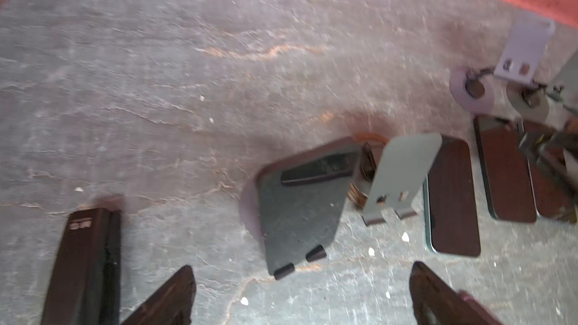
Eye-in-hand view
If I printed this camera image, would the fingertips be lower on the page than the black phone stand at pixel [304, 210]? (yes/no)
Yes
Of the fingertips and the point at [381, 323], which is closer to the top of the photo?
The fingertips
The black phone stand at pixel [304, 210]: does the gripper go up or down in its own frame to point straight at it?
Down
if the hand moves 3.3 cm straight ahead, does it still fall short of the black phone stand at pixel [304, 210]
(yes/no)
Yes
